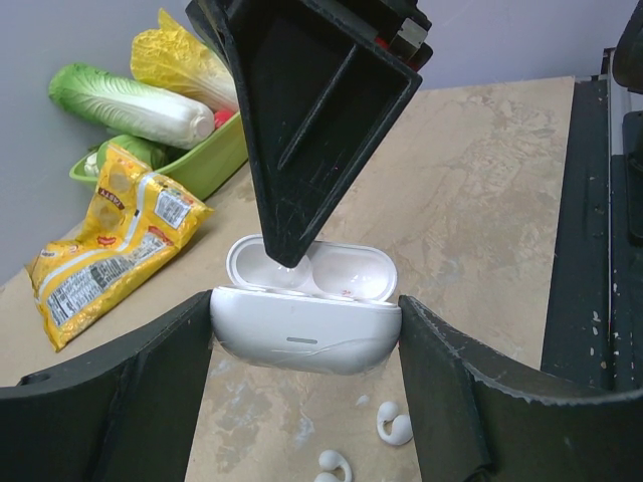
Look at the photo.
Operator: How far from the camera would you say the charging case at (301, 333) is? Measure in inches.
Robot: 5.0 in
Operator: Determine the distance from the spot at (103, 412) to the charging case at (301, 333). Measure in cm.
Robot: 6.4 cm
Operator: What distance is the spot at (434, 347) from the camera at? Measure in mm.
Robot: 101 mm
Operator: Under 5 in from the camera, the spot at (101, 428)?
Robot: yep
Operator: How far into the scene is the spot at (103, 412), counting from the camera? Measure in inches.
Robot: 2.9 in
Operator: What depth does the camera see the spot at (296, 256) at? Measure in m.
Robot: 0.143 m
